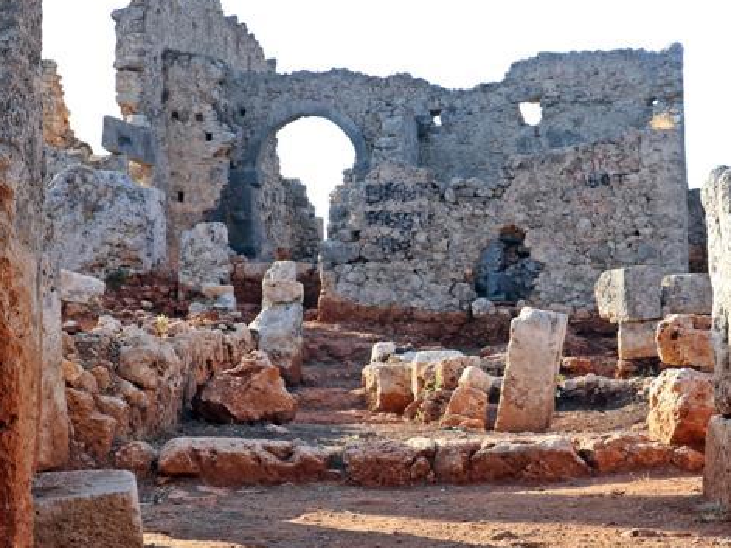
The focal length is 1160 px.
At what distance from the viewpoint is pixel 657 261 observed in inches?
743

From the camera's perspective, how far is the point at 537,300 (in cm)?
1864

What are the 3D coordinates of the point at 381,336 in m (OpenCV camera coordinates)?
(0.24, 0.97, 18.17)

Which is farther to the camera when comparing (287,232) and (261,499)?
(287,232)

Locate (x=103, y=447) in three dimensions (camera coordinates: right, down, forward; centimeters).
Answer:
(-190, 126, 848)

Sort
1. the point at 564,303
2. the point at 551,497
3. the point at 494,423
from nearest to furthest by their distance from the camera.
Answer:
the point at 551,497, the point at 494,423, the point at 564,303

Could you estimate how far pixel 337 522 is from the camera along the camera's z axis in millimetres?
7142

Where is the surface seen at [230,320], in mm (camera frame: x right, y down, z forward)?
(-1755, 609, 15188)

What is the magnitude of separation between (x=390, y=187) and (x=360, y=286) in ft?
5.61

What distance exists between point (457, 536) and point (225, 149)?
18.3 m

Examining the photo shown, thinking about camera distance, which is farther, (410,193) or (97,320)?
(410,193)

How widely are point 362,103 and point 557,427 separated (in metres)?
15.1

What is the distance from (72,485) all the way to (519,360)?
6.47 meters

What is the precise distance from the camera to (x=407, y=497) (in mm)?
8180

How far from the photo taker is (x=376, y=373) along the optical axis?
43.5ft

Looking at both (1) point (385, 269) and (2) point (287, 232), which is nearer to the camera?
(1) point (385, 269)

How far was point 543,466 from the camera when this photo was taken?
28.7ft

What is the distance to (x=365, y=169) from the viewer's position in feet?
81.6

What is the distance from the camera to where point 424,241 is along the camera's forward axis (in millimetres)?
18700

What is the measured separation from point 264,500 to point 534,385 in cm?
373

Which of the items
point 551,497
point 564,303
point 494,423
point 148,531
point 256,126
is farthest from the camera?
point 256,126

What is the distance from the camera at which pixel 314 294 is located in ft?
68.5

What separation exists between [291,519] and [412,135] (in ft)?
58.8
